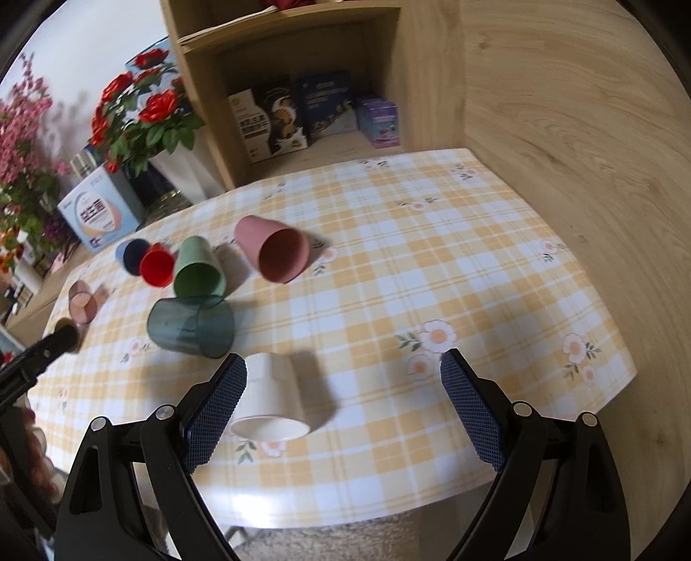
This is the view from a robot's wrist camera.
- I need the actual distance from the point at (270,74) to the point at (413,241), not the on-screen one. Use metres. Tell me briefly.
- distance from the point at (270,74) to the point at (413,241) is roughly 0.693 m
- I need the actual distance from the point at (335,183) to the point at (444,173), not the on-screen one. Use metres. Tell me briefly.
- distance from the point at (335,183) to the point at (444,173) is roughly 0.210 m
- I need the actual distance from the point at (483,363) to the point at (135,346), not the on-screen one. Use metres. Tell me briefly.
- distance from the point at (483,363) to the point at (135,346) is roughly 0.449 m
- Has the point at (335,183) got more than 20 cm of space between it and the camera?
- yep
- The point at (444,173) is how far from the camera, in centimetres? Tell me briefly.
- The point at (444,173) sits 45.2 cm from the camera.
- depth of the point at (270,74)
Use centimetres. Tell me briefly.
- Along the camera's viewing axis, the point at (270,74) is 58.5 cm out.
